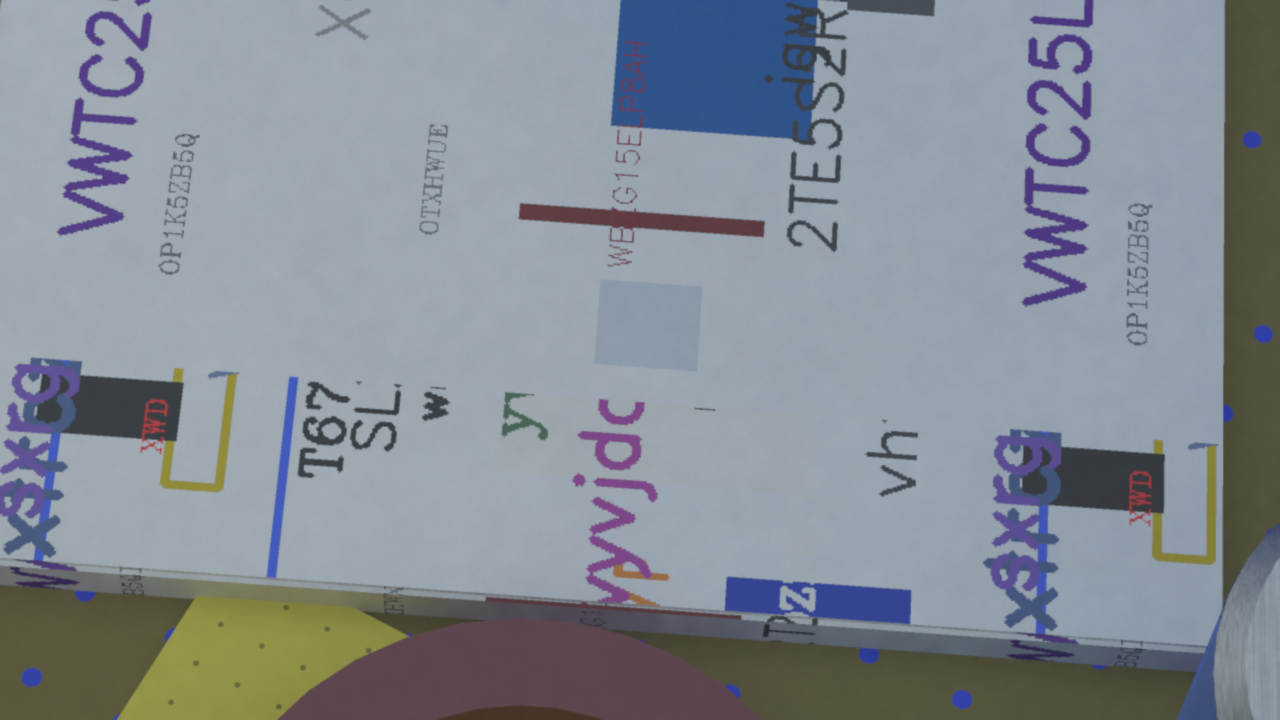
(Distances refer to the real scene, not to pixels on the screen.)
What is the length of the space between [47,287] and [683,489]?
118 millimetres

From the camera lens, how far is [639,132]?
0.76 metres

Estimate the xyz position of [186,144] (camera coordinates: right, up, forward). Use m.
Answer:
(-0.081, 0.039, 0.751)

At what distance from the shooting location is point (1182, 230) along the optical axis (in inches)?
29.53

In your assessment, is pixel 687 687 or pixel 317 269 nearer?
pixel 687 687

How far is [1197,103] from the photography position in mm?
762

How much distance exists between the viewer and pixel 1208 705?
0.61 m

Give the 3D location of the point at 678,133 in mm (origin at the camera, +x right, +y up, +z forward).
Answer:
(7, 41, 755)

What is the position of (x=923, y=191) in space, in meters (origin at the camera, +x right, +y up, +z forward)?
(0.051, 0.030, 0.752)

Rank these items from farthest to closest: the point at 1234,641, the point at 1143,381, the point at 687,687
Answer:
1. the point at 1143,381
2. the point at 687,687
3. the point at 1234,641

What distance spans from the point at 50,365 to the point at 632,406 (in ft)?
0.33

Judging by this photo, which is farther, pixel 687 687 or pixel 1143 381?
pixel 1143 381

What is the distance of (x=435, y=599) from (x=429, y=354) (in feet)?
0.15

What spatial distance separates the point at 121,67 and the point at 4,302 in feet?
0.17

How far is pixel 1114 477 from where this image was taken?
728 millimetres

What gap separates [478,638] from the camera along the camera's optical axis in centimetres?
69.4

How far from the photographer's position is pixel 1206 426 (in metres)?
0.73

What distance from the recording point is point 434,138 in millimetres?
753

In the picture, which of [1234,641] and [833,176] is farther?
[833,176]

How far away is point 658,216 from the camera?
2.454 feet

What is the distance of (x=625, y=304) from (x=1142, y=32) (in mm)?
111

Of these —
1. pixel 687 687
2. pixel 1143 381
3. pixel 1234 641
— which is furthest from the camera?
pixel 1143 381

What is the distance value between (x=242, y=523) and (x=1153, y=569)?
0.514 ft
